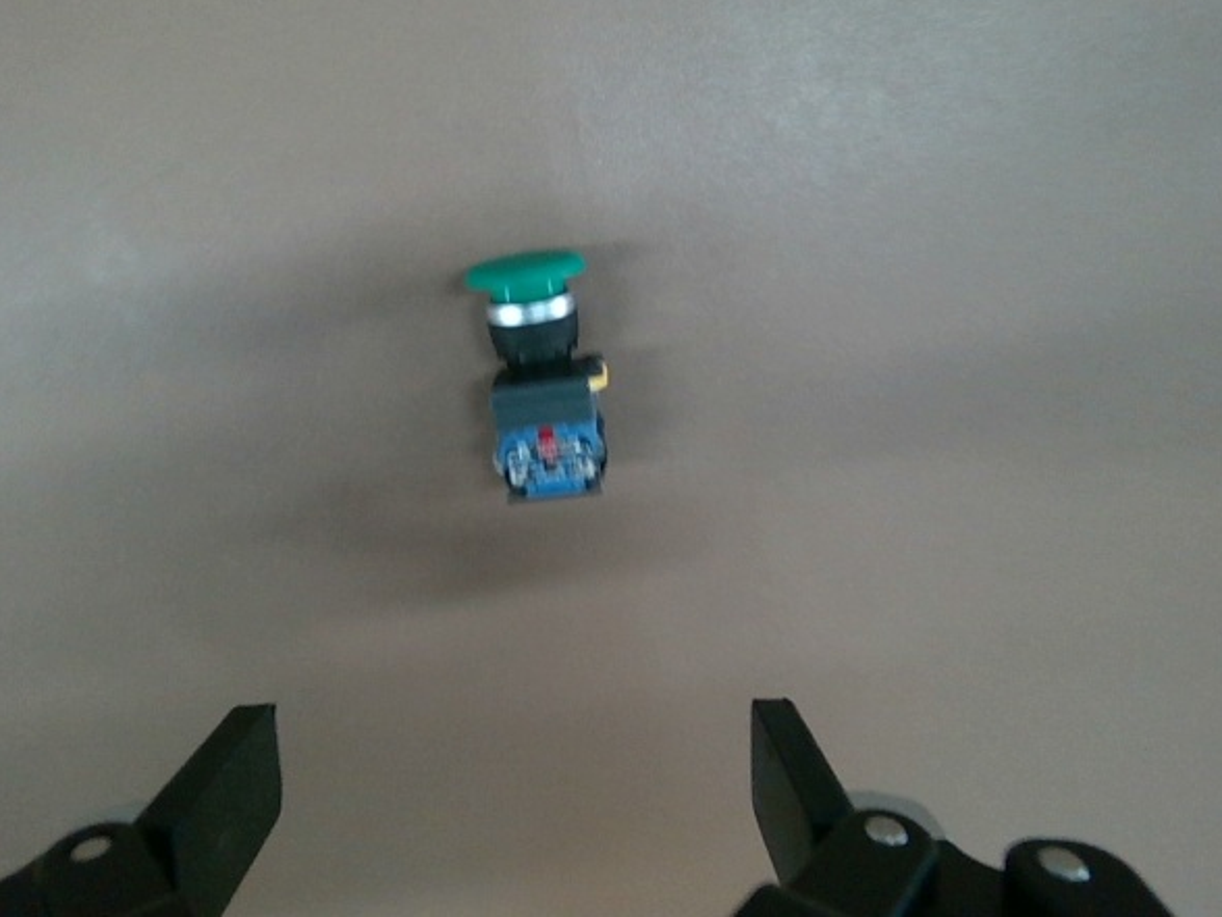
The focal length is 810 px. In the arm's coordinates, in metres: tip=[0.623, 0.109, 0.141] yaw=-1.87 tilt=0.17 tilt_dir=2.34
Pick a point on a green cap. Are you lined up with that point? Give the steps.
Green cap: pixel (524, 277)
Spot straight below the gripper: (564, 487)
Gap right in the picture: about -0.010 m
Gap up in the picture: about 0.079 m
Picture right, in the arm's axes = (cos(yaw), sin(yaw)) = (cos(-1.87), sin(-1.87)) = (-0.295, -0.956)
Picture up, in the arm's axes = (-sin(yaw), cos(yaw)) = (0.956, -0.295)
Move = gap right * picture right + gap up * picture up = -0.010 * (-0.295, -0.956) + 0.079 * (0.956, -0.295) = (0.078, -0.014) m
Goal = tip + move = (0.623, 0.109) + (0.078, -0.014) = (0.701, 0.095) m
Distance to move = sqrt(0.078^2 + (-0.014)^2) = 0.079 m
Lined up (within 0.02 m)? 0.079 >= 0.02, so no
